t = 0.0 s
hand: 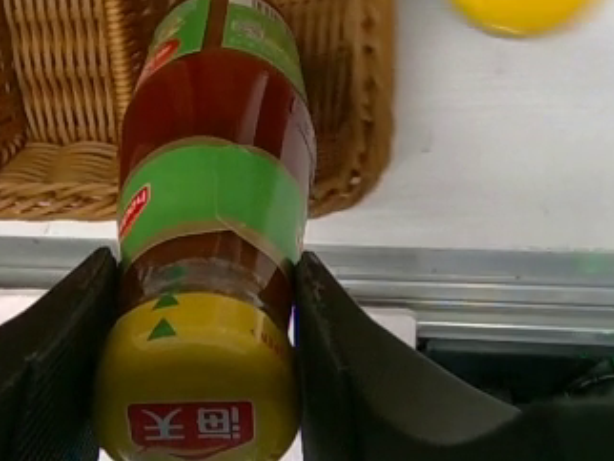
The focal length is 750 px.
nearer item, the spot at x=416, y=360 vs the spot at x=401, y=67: spot at x=416, y=360
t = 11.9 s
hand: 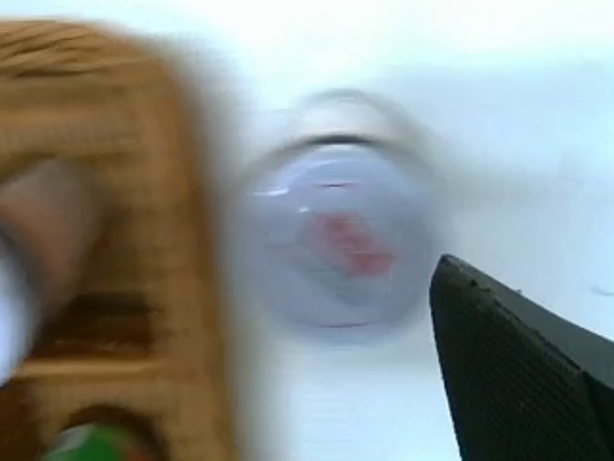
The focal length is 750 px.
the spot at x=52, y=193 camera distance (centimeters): 27
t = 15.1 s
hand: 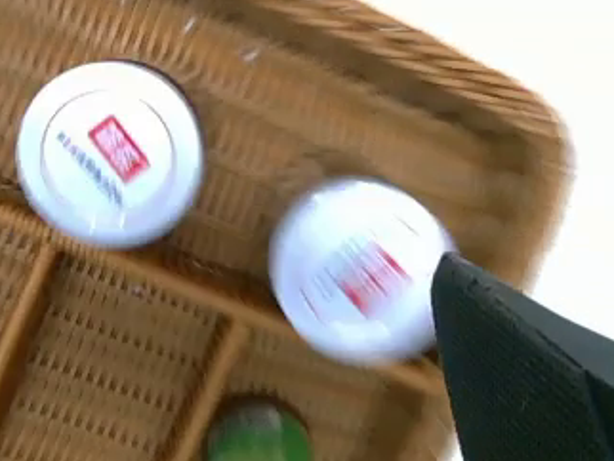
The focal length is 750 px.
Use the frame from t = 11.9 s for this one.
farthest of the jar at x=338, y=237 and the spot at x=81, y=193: spot at x=81, y=193
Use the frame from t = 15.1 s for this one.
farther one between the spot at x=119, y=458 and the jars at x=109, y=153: spot at x=119, y=458
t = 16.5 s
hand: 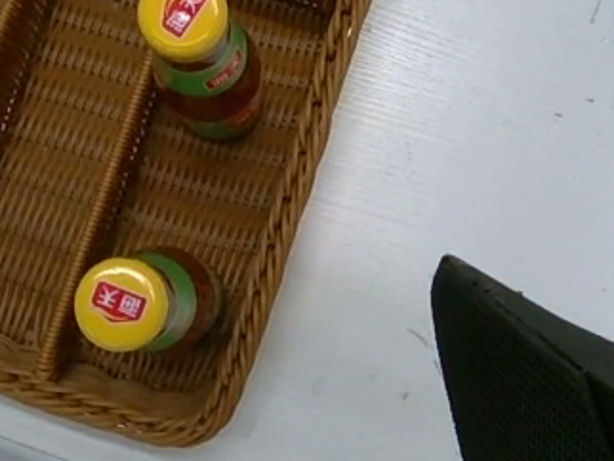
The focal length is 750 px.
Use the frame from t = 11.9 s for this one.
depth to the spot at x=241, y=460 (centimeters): 35
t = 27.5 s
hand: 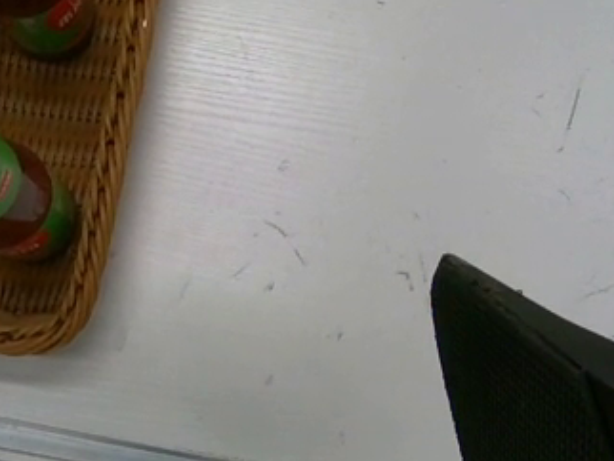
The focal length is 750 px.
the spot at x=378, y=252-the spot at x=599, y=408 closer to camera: spot at x=599, y=408
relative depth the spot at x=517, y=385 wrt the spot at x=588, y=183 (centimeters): -39
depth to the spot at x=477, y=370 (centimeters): 13
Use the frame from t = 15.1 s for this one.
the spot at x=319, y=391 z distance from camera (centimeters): 38
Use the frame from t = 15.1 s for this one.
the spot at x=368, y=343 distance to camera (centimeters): 27
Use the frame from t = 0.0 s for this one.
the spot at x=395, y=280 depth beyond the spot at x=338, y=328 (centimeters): 29
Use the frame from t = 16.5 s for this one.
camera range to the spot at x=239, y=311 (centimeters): 41
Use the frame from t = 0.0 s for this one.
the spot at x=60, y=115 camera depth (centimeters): 36
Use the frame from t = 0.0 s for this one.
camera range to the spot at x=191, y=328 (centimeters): 11
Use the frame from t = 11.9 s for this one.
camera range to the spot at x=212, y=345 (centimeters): 29
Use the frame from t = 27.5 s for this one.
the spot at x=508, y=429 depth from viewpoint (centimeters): 11
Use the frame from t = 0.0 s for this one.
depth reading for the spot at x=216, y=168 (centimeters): 15
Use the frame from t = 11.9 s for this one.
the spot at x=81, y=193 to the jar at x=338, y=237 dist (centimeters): 12
